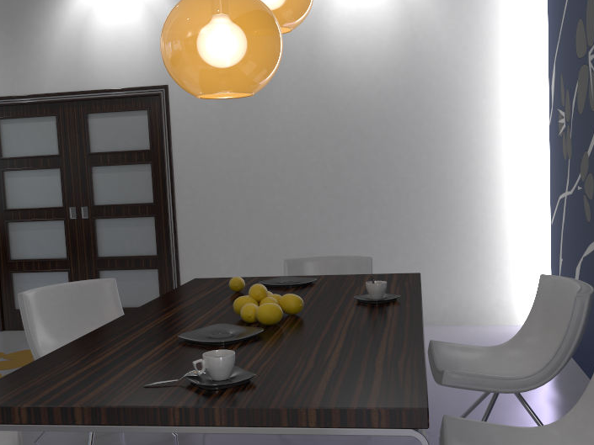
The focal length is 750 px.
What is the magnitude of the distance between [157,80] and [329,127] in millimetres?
1488

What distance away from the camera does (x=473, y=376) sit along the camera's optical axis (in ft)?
9.21

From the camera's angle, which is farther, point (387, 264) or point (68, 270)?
point (68, 270)

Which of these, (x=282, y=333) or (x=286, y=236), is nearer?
(x=282, y=333)

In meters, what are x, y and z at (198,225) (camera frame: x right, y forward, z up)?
(-0.83, 6.26, -0.02)

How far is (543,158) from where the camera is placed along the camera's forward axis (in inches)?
228

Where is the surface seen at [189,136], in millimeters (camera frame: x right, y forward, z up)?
(-896, 6216, 712)

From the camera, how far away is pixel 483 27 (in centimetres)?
579

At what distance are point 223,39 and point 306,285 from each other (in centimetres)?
155

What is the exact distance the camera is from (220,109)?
20.2 feet

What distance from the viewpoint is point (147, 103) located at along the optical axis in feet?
20.6

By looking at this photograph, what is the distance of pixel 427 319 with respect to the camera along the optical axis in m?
6.02

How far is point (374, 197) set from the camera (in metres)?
6.02

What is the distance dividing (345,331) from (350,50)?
3.99 meters

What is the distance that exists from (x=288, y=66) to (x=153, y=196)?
5.13 feet

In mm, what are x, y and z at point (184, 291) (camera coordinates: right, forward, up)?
(-508, 3343, -311)

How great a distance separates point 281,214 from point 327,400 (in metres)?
4.52

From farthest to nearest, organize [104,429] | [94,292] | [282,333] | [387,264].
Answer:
1. [387,264]
2. [94,292]
3. [282,333]
4. [104,429]

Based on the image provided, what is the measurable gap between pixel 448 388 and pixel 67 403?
3009 millimetres

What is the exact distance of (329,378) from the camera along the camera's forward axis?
6.03ft

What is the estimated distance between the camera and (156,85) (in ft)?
20.4

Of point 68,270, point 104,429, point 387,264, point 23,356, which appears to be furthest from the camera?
point 68,270
